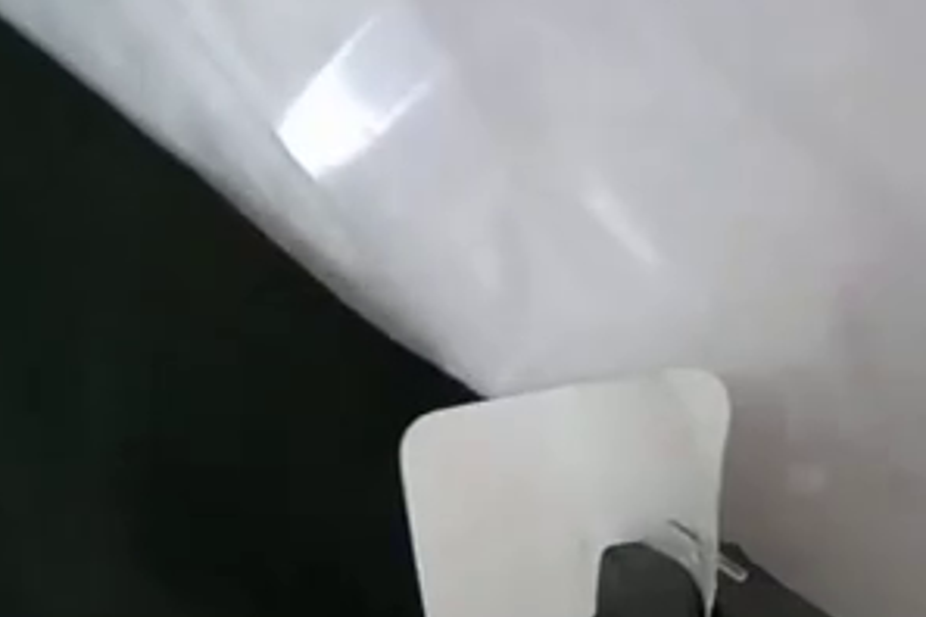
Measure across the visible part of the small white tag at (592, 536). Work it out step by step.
Actual span ≈ 3.9 cm
Endpoints: (420, 566), (715, 516)
Span in pixels = sqrt((715 - 420)^2 + (566 - 516)^2) = 299 px
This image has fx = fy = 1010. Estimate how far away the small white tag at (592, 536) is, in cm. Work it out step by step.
Depth = focal length * actual span / span in pixels = 1010 * 3.9 / 299 = 13.2 cm
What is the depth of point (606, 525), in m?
0.125
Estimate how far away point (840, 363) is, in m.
0.119
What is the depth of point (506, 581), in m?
0.129
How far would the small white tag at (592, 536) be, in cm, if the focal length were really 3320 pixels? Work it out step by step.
Depth = focal length * actual span / span in pixels = 3320 * 3.9 / 299 = 43.3 cm
